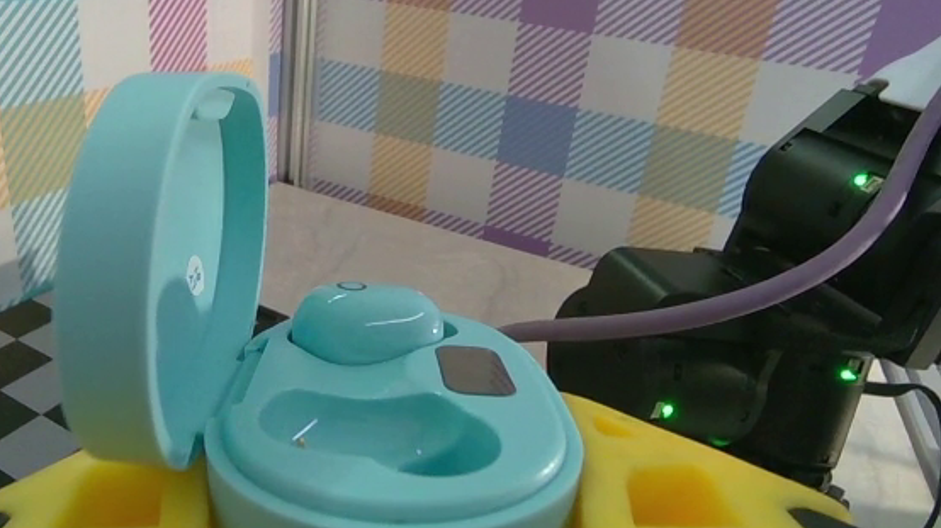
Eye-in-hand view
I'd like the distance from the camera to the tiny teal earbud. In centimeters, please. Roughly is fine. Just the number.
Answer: 8
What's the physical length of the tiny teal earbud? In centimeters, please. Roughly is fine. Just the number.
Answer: 2
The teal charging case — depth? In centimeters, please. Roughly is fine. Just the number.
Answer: 7
